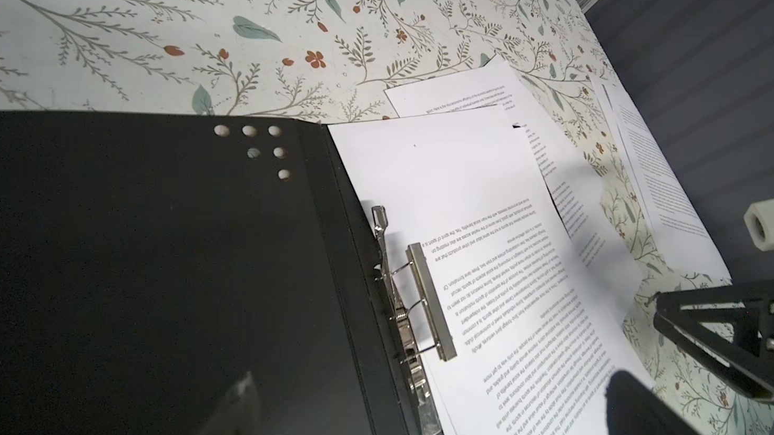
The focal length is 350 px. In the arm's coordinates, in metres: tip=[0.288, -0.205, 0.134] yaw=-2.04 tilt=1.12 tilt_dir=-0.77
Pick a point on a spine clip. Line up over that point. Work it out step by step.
Spine clip: at (421, 307)
Going straight down, the gripper lands at: (306, 415)
Gap right in the picture ≈ 0.066 m
Gap up in the picture ≈ 0.060 m
Picture right, in the arm's axes = (cos(yaw), sin(yaw)) = (cos(-2.04), sin(-2.04)) = (-0.452, -0.892)
Picture up, in the arm's axes = (-sin(yaw), cos(yaw)) = (0.892, -0.452)
Move = gap right × picture right + gap up × picture up = 0.066 × (-0.452, -0.892) + 0.060 × (0.892, -0.452) = (0.024, -0.086) m
Goal = tip + move = (0.288, -0.205) + (0.024, -0.086) = (0.312, -0.291) m
Length of the move = √(0.024² + (-0.086)²) = 0.089 m
Lined up before the move (within 0.02 m)? 0.089 ≥ 0.02, so no
